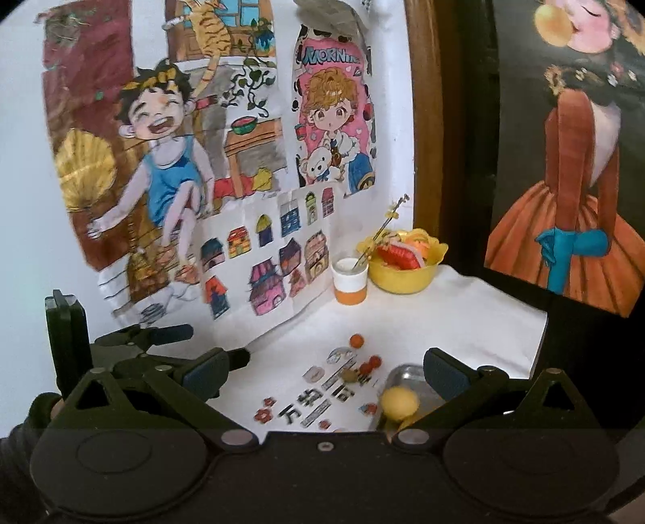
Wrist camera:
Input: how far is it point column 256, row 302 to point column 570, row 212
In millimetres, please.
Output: 889 millimeters
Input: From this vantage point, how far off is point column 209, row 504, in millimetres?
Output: 36 millimeters
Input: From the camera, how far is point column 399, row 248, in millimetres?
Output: 687 millimeters
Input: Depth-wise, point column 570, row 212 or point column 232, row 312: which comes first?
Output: point column 232, row 312
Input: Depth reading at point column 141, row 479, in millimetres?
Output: 37 millimeters
